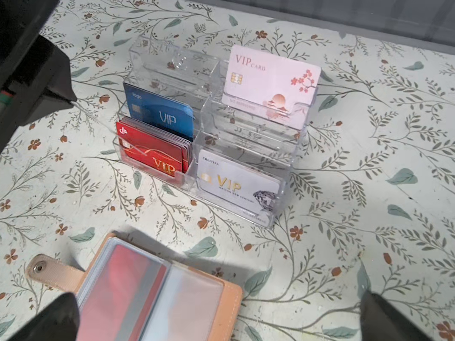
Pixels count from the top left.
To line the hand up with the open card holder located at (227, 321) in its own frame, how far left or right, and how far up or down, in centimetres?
right by 0.7; down by 13.2
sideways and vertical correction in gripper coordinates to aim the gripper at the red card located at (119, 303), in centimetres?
left by 8.6; down by 14.1
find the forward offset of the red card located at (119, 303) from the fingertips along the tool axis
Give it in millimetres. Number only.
105
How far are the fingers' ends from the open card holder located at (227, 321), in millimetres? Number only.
156
